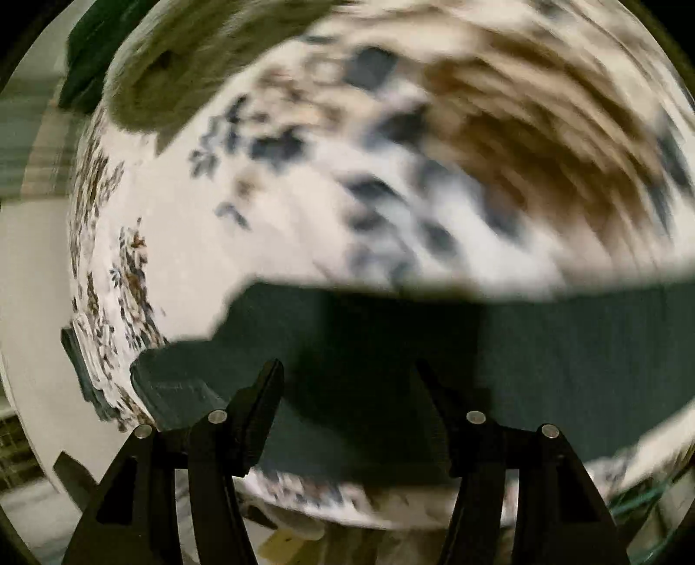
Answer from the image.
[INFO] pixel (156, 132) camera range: 0.24 metres
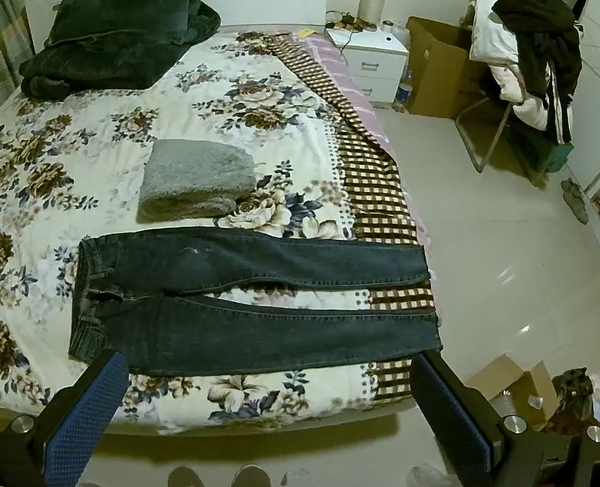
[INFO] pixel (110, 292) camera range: 0.70 metres
